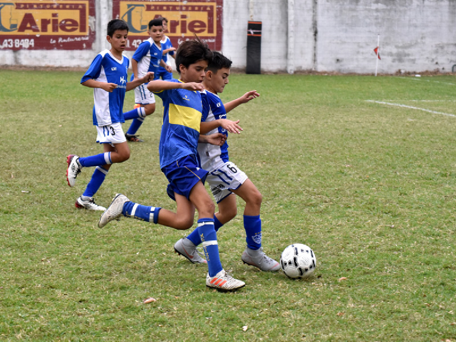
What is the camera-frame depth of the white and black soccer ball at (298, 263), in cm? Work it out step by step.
Opposite edges: (279, 261), (316, 261)
Actual size parallel to the image plane: about 24.3 cm
Size in the image = 316 - 279 = 37 px
Focal length: about 1110 px
Distance = focal length * actual size / size in the image = 1110 * 24.3 / 37 = 729.0 cm
